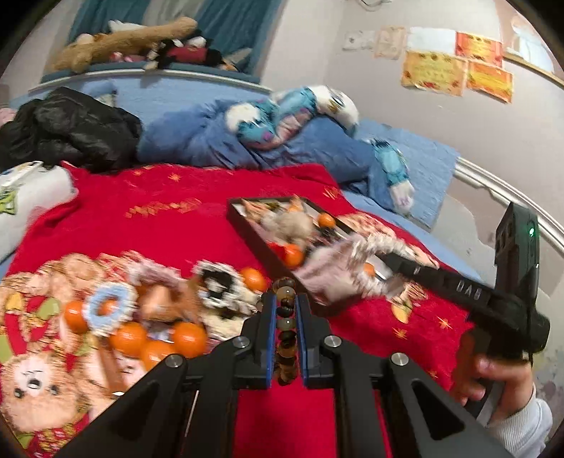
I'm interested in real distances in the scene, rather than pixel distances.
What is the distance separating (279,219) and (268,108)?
66.0cm

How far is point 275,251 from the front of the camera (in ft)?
1.06

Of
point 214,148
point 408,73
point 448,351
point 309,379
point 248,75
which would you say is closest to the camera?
point 309,379

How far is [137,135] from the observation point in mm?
804

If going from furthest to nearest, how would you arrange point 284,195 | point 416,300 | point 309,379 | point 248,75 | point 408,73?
point 248,75 > point 408,73 > point 284,195 > point 416,300 > point 309,379

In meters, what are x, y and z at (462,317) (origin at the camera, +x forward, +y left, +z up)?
(0.301, -0.366, -0.171)

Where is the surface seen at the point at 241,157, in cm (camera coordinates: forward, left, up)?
(76.3, 14.8, 26.1)

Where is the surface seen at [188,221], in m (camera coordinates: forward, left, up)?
(0.413, 0.188, 0.018)

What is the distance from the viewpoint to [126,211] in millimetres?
375

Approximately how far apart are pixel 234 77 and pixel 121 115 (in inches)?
27.79

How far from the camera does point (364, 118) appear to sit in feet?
3.64

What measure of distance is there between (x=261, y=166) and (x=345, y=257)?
2.107ft

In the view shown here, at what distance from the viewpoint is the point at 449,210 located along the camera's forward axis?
2.501 feet

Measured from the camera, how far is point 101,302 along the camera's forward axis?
0.540 ft

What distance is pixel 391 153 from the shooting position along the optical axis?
820 millimetres

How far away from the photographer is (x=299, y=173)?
2.550ft

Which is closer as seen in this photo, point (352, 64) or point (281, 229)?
point (281, 229)

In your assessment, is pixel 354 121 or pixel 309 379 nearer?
pixel 309 379

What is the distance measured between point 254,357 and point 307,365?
19 millimetres

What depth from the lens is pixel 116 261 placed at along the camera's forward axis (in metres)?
0.26

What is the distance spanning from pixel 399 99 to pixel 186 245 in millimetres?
1210

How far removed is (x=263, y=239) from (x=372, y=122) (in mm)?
1090

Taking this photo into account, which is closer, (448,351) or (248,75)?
(448,351)
